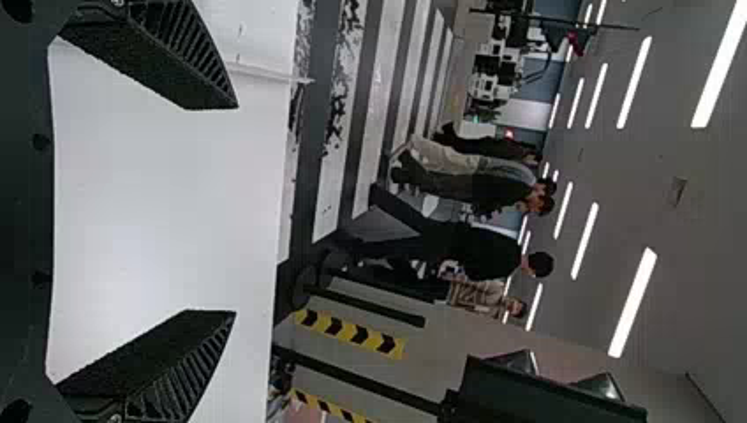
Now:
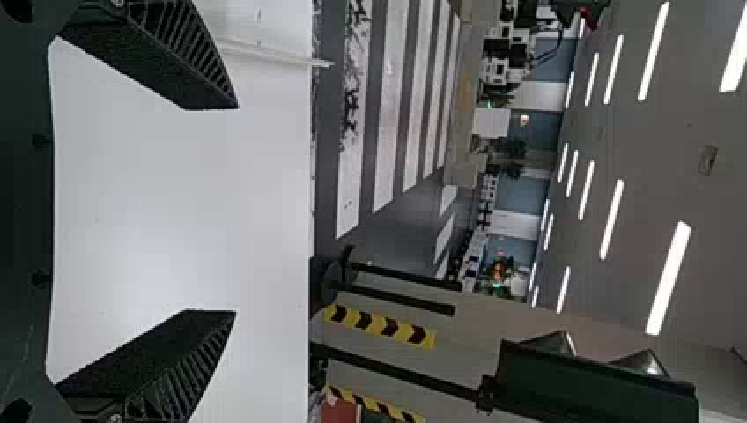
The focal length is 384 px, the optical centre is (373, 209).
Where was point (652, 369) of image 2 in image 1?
[610, 392]
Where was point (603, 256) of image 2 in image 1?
[574, 276]
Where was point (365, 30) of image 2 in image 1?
[357, 38]
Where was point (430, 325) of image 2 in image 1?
[400, 335]
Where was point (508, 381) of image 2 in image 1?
[470, 397]
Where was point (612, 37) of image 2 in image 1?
[596, 65]
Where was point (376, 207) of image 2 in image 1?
[355, 213]
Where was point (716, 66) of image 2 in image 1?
[688, 102]
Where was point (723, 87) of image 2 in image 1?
[694, 123]
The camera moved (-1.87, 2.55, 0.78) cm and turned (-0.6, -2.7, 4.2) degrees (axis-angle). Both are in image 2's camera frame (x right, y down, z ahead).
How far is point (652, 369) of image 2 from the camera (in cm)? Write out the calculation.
Same point in image 1: (610, 392)
Lens distortion: small
Without the rotation = (610, 392) rotated by (0.6, 2.7, -4.2) degrees = (648, 374)
Disparity in y = 374 - 369 = 5 px, too small to triangulate
Depth ≈ 161.9 cm
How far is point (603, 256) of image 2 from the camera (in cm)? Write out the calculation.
Same point in image 1: (574, 276)
Lens distortion: small
Without the rotation = (574, 276) rotated by (0.6, 2.7, -4.2) degrees = (602, 258)
Disparity in y = 258 - 256 = 2 px, too small to triangulate
Depth ≈ 587.9 cm
